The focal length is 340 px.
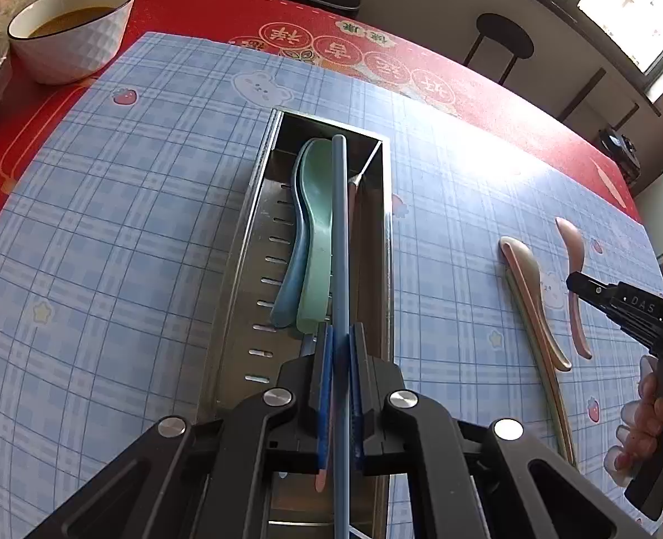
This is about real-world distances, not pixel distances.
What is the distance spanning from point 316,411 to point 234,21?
476mm

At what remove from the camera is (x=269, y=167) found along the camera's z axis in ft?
0.858

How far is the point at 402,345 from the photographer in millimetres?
231

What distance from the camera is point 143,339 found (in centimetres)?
17.9

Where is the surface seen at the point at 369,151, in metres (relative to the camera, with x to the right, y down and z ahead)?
(0.030, -0.096, 0.266)

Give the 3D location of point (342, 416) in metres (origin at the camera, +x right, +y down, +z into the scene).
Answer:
(0.003, 0.049, 0.106)

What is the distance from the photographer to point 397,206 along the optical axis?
0.948 feet

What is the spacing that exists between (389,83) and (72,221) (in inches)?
15.15

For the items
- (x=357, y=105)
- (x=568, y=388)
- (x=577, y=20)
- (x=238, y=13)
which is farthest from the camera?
(x=577, y=20)

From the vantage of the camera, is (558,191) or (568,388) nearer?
(568,388)

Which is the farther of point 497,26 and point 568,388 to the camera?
point 497,26

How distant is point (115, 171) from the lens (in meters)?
0.217

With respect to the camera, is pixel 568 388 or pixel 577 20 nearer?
pixel 568 388

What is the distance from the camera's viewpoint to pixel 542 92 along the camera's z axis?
1158 mm

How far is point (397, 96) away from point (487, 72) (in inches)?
41.96

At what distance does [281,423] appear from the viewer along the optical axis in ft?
0.253

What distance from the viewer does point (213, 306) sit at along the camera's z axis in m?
0.203

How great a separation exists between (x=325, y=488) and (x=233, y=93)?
1.093 feet

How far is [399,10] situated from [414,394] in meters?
1.307

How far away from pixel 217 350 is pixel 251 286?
0.068 metres

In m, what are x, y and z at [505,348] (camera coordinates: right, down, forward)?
(0.145, 0.069, 0.257)

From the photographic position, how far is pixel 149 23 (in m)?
0.311

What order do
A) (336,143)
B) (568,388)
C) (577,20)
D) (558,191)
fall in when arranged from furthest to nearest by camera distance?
(577,20) → (558,191) → (568,388) → (336,143)
